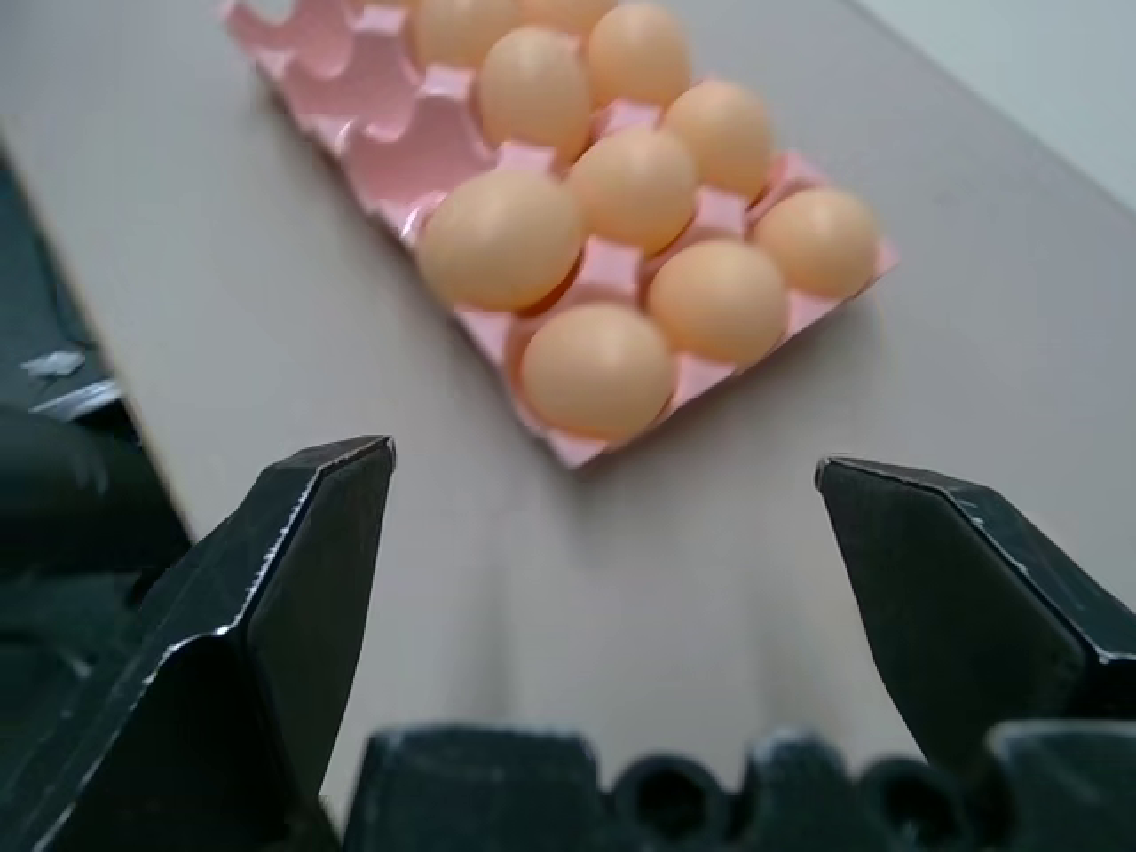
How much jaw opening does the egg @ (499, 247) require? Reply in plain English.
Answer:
For the egg @ (499, 247), the width is 0.046 metres.
